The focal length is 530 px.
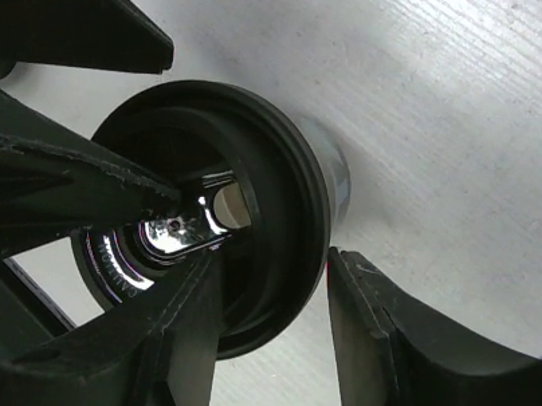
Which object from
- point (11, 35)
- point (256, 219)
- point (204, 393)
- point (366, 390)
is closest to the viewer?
point (366, 390)

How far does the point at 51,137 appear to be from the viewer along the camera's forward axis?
0.118 m

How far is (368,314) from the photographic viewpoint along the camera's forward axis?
94 mm

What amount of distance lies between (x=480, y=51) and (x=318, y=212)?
0.380ft

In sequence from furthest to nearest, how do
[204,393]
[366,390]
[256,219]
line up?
[256,219] → [204,393] → [366,390]

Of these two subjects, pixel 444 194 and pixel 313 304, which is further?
pixel 313 304

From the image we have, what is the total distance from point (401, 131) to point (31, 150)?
161mm

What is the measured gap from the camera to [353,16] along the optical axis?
0.754ft

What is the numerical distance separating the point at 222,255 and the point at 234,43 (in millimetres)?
140

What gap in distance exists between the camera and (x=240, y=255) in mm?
151

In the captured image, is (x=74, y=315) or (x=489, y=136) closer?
(x=489, y=136)

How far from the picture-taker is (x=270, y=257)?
0.469 ft

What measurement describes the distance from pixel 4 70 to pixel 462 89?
249 mm

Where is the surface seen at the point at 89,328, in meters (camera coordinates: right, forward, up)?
(-0.029, 0.087, -0.020)

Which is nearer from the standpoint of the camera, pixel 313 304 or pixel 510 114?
pixel 510 114

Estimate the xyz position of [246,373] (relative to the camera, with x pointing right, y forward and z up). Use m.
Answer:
(-0.013, 0.286, -0.090)

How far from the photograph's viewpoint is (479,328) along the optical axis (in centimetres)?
23.5

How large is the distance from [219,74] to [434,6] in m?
0.105

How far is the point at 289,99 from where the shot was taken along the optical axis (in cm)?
24.8

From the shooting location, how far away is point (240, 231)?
0.154 meters

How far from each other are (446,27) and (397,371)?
0.597 feet

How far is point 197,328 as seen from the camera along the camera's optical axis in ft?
0.352

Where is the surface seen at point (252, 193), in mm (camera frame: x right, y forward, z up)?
(-5, 142, 3)
